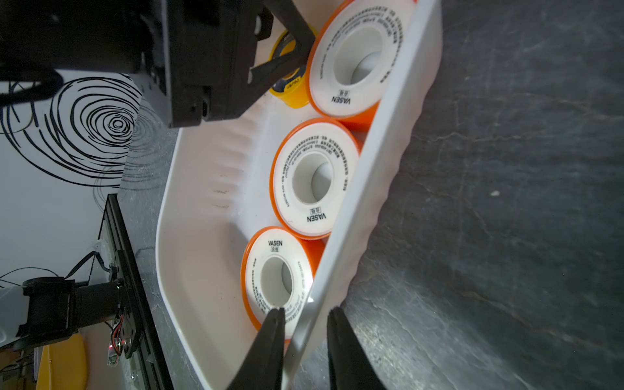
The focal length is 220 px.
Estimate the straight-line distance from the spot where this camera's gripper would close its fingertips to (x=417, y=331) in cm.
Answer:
6.8

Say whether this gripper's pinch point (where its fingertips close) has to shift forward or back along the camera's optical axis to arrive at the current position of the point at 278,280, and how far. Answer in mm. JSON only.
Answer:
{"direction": "forward", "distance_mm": 68}

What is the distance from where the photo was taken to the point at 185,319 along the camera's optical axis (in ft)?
0.507

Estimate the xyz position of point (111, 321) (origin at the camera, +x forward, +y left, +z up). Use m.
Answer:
(0.399, 0.355, -0.219)

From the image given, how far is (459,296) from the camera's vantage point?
10.9cm

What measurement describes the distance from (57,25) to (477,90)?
6.88 inches

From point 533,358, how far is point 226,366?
15.6 centimetres

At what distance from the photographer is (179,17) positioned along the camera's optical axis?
7.5 cm

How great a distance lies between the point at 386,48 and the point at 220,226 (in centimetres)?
18.9

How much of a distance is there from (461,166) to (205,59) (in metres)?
0.130

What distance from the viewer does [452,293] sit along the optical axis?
111mm

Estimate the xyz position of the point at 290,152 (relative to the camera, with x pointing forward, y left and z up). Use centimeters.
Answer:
(15.1, 1.0, 2.7)

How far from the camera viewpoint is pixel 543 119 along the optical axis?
0.096 metres

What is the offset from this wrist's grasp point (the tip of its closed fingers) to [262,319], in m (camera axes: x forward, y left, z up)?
(0.060, 0.031, -0.033)

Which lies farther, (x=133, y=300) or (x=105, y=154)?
(x=105, y=154)

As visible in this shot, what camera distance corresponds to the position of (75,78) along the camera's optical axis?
1.521ft

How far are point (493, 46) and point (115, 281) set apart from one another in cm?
59.0

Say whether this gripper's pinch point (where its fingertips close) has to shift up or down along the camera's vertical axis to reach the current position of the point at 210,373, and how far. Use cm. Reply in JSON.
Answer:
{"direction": "down", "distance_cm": 4.8}

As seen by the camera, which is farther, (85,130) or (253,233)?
(85,130)

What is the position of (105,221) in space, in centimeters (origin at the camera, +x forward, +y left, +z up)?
(57.5, 52.6, -6.7)

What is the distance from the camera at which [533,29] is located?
10.1 cm

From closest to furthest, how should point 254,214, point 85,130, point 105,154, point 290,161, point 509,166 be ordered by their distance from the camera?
point 509,166, point 290,161, point 254,214, point 85,130, point 105,154

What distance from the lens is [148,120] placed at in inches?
17.47

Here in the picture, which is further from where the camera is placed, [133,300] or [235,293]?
[133,300]

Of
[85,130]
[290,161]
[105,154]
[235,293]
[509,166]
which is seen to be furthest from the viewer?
[105,154]

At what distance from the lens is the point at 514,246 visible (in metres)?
0.098

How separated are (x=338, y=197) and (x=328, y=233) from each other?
21 mm
